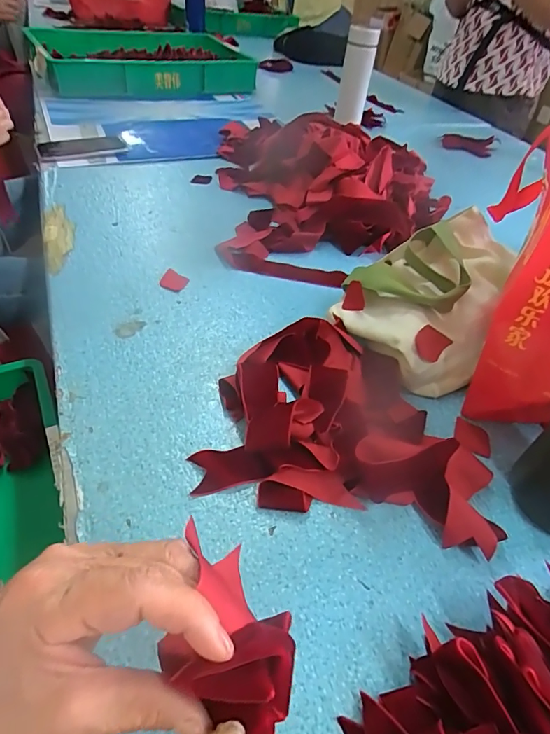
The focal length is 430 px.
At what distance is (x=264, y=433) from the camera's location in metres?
0.376

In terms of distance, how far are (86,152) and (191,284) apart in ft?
1.546

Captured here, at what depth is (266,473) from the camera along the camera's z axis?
1.196 feet

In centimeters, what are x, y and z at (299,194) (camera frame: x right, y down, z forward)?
(4.2, -29.5, 73.6)

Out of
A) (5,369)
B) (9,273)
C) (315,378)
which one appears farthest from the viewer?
(9,273)

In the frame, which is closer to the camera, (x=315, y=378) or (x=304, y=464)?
(x=304, y=464)

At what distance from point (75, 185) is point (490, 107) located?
1227mm

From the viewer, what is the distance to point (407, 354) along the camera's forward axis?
0.432m

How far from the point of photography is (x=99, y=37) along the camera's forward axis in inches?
49.02

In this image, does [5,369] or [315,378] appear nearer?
[315,378]

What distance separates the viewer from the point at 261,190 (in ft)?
2.551

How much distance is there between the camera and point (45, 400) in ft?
2.119

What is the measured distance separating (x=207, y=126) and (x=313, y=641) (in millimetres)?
1047

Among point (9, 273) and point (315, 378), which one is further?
point (9, 273)

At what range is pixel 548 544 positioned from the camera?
356 mm

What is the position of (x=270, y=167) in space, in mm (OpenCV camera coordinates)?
(-9, -375, 809)

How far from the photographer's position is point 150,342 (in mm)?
483

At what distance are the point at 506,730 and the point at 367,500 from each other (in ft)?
0.545

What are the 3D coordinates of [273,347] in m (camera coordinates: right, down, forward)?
(-0.001, -0.020, 0.456)

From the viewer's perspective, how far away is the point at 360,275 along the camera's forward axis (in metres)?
0.496

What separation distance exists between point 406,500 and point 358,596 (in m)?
0.090

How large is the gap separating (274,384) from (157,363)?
131 mm

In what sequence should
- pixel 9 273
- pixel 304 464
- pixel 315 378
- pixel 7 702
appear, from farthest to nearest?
pixel 9 273, pixel 315 378, pixel 304 464, pixel 7 702
